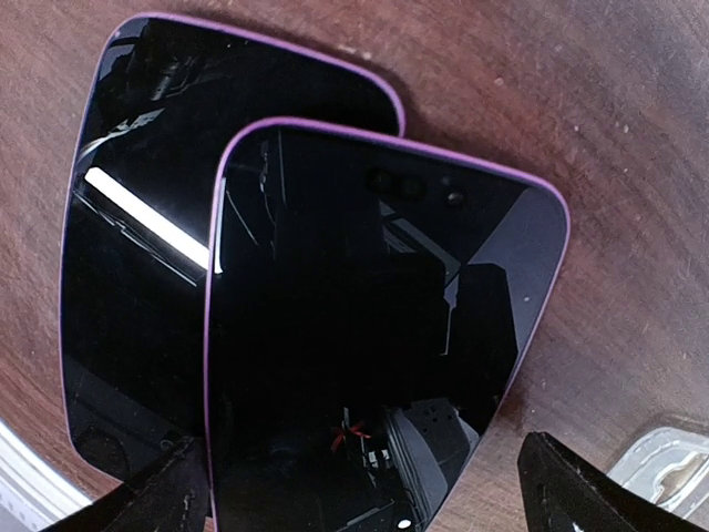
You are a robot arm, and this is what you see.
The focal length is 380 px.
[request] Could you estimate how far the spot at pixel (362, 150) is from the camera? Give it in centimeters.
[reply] 7 cm
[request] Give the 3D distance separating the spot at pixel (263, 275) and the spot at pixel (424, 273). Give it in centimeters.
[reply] 4 cm
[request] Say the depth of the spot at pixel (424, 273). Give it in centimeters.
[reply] 8 cm
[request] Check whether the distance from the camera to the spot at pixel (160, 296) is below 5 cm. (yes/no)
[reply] No
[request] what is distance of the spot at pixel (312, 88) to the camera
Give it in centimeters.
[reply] 7 cm
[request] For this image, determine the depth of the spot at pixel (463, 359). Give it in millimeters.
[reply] 88 mm
